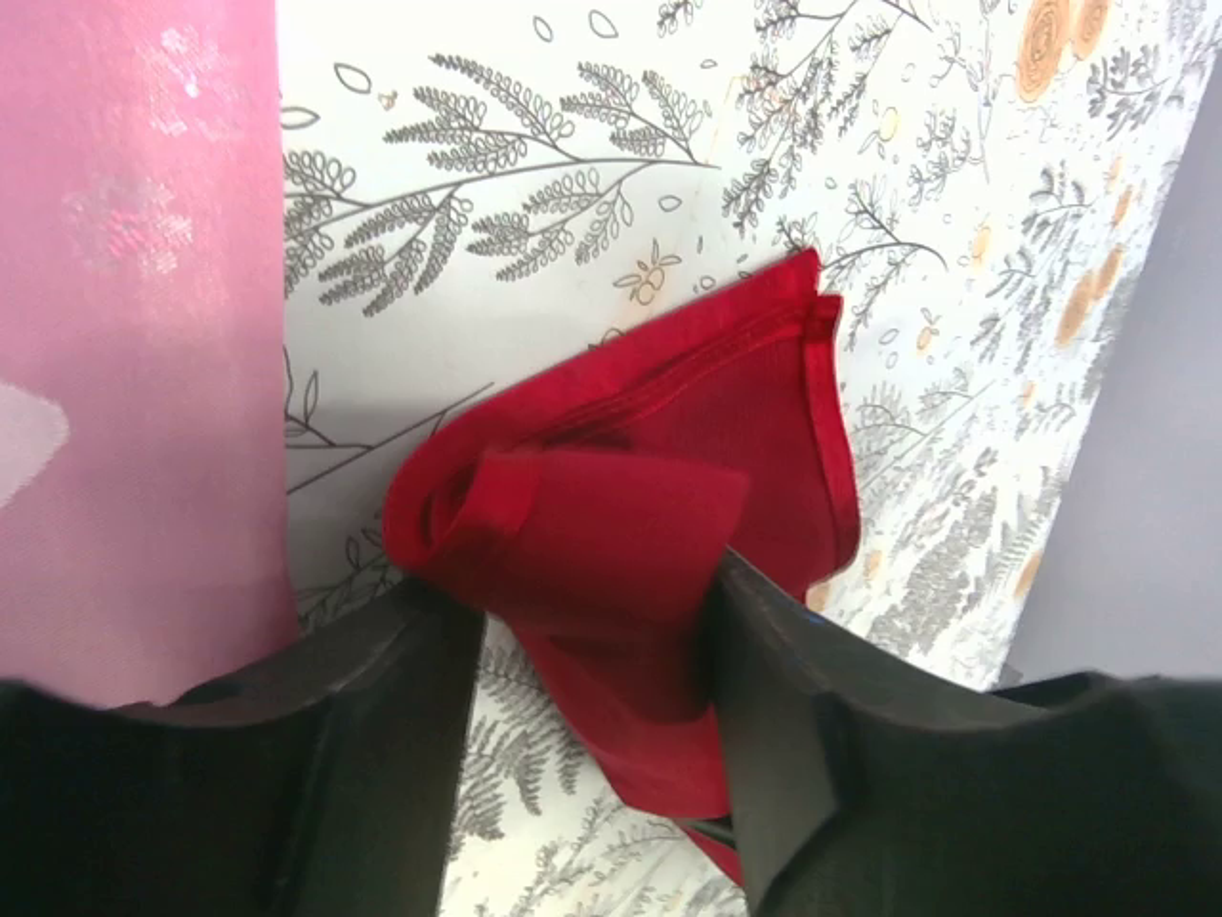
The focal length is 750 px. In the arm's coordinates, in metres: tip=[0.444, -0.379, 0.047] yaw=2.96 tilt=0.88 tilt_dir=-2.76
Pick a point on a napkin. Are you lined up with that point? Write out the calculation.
Napkin: at (650, 442)
Spot straight below the gripper: (530, 523)
Offset right in the picture ≈ 0.026 m
Offset up in the picture ≈ 0.014 m
Picture right, in the arm's axes = (cos(yaw), sin(yaw)) = (cos(2.96), sin(2.96)) = (-0.984, 0.181)
Picture up, in the arm's axes = (-sin(yaw), cos(yaw)) = (-0.181, -0.984)
Move = offset right × picture right + offset up × picture up = 0.026 × (-0.984, 0.181) + 0.014 × (-0.181, -0.984) = (-0.028, -0.009) m
Target = tip + move = (0.444, -0.379) + (-0.028, -0.009) = (0.416, -0.388) m
Length of the move = √((-0.028)² + (-0.009)²) = 0.029 m
Lined up (within 0.02 m)? 0.029 ≥ 0.02, so no
